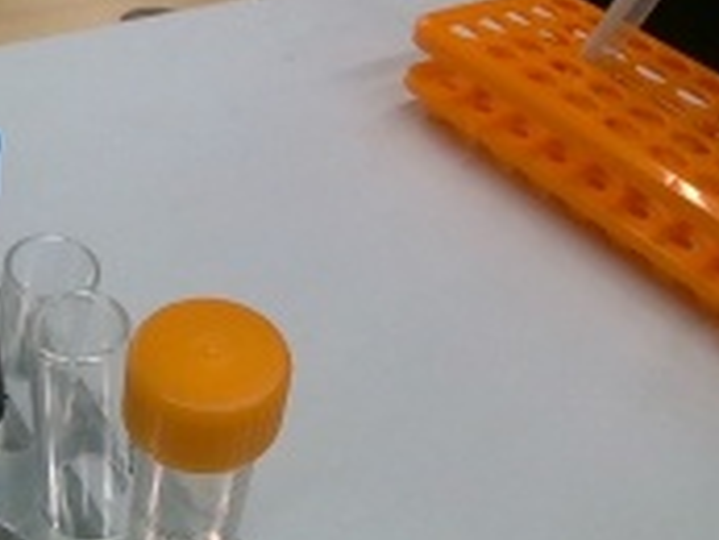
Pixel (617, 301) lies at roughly 14.5 inches from the camera.
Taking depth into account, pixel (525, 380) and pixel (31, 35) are 12.0 inches apart.
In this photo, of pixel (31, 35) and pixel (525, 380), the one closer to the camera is pixel (525, 380).
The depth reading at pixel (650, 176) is 14.1 inches.
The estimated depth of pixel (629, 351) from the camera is 13.6 inches.
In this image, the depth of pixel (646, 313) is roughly 14.4 inches.
